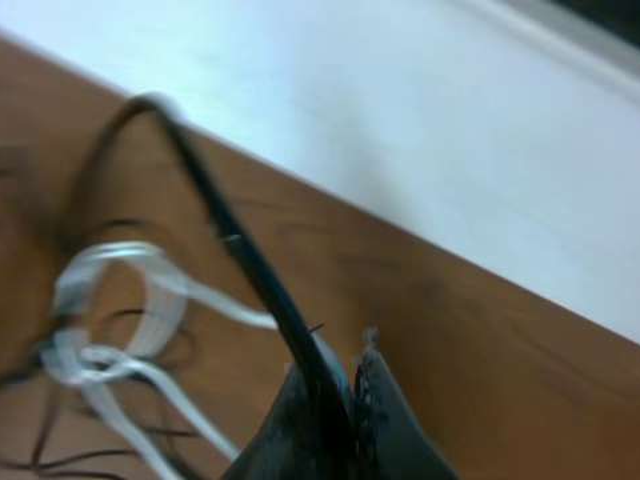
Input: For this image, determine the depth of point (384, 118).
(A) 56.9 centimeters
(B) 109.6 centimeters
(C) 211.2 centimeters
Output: (A)
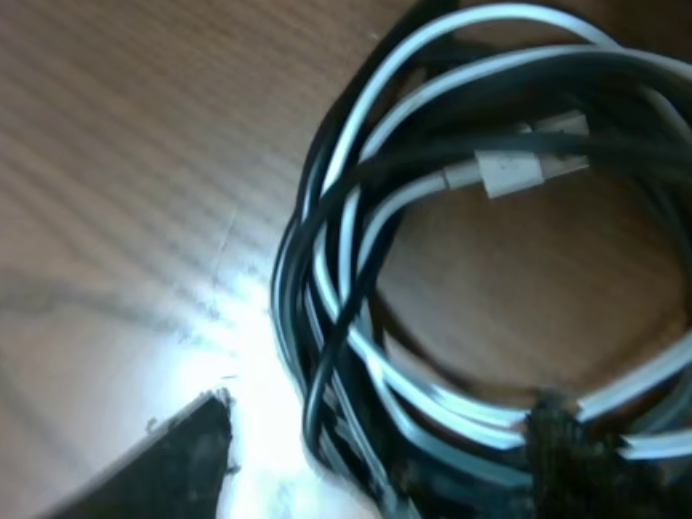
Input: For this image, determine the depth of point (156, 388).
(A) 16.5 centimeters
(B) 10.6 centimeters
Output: (A)
